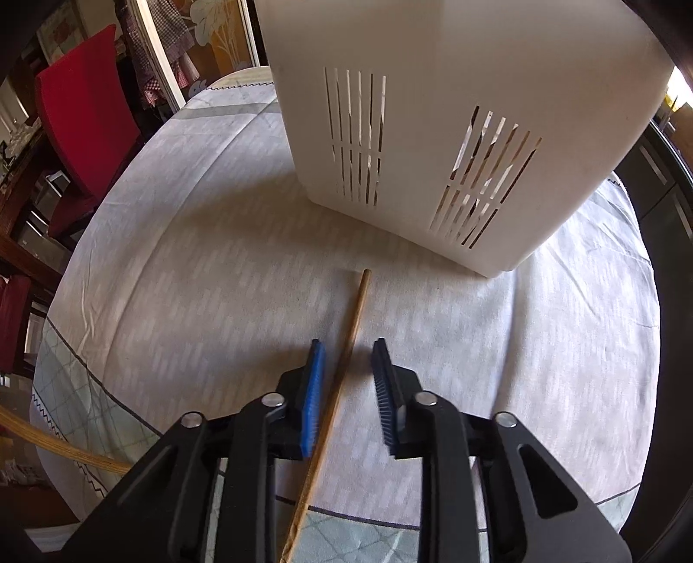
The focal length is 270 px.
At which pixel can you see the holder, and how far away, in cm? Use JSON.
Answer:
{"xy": [455, 108], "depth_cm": 6.5}

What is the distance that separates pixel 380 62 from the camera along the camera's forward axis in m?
0.061

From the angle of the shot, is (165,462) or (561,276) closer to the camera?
(165,462)

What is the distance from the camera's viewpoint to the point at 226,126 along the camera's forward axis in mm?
211

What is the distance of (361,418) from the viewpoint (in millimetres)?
117

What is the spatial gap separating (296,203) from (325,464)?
15.2cm

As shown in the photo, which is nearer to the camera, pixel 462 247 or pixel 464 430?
pixel 464 430

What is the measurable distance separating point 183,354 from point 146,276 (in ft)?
0.226

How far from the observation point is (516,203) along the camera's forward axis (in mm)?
84

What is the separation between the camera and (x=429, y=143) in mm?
83

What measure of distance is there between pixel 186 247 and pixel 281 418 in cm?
13.9

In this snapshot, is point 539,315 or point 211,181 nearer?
point 539,315

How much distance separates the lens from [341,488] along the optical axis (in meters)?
0.103

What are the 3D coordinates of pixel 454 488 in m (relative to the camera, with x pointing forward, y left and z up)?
(0.043, -0.025, -0.046)

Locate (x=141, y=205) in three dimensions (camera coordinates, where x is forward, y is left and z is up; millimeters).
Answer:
(179, 180, 72)

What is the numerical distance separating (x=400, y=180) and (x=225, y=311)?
11.4cm

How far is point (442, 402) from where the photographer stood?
0.074 m

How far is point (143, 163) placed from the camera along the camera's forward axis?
20.4 centimetres
